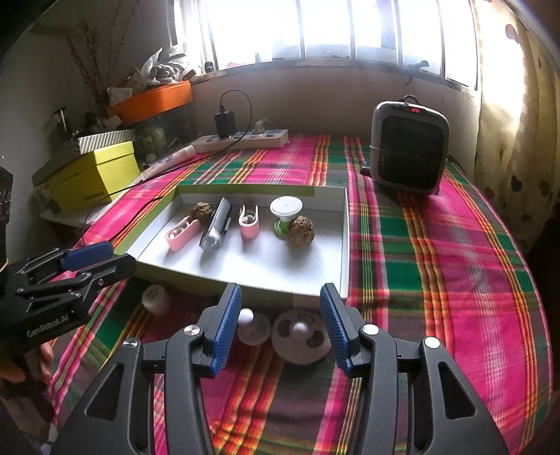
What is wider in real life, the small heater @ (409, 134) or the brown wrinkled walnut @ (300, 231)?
The small heater.
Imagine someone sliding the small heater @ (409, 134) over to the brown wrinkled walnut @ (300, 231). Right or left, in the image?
Left.
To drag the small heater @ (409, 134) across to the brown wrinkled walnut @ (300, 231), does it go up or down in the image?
Down.
